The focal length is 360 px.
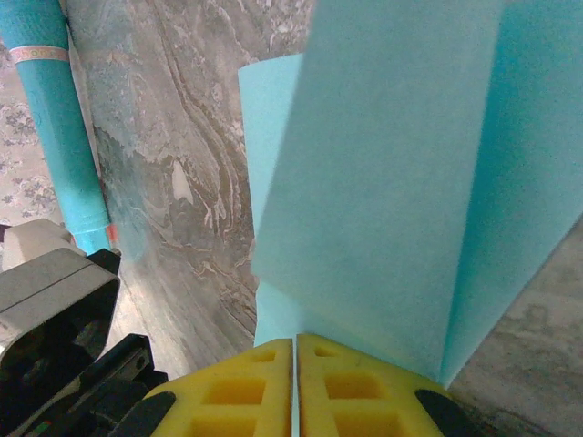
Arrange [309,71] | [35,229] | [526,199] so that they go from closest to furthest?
[526,199] < [309,71] < [35,229]

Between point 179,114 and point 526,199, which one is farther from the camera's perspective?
point 179,114

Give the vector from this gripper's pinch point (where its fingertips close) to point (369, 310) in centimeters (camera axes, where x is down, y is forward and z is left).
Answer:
(-1.6, -1.9, -1.5)

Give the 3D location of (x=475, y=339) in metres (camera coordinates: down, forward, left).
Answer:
(0.020, 0.059, -0.030)

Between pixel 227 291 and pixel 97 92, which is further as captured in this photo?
pixel 97 92

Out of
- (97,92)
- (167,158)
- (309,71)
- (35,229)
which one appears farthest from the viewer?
(97,92)

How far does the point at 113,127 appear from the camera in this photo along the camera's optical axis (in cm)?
22.7

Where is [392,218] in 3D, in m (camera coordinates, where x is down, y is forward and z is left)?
(0.000, 0.065, -0.018)

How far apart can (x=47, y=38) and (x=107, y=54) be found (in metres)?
0.097

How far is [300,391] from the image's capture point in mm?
67

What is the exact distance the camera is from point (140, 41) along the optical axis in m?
0.155

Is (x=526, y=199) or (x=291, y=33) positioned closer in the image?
(x=526, y=199)

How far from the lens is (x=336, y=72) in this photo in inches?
2.73

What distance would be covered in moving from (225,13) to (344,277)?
0.079m

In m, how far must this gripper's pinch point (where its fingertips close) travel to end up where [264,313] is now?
0.022

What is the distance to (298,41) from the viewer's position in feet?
0.253

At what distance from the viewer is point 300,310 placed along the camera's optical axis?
0.093m

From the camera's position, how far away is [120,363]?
0.166 meters

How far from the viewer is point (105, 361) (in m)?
0.162

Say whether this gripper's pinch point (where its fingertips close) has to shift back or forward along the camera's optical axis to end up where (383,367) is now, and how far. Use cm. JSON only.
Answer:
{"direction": "back", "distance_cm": 2.1}

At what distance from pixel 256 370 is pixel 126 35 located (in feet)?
0.555

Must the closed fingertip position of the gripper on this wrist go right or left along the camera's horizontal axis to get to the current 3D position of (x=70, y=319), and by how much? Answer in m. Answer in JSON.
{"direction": "left", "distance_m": 0.068}

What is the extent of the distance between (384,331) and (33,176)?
2.213 feet

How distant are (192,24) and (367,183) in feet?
0.282

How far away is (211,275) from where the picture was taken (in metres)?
0.145

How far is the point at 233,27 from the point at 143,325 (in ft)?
0.838

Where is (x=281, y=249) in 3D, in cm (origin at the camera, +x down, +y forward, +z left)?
(0.8, 9.6, 0.3)
